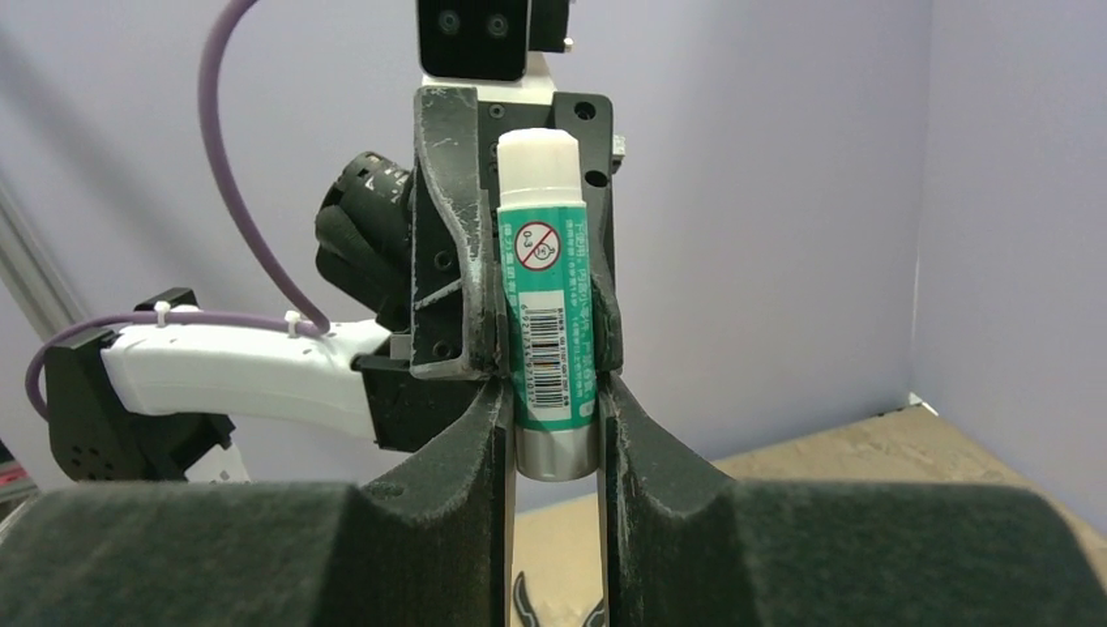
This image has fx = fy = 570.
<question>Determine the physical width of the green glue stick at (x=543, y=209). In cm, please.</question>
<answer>1.8 cm.</answer>
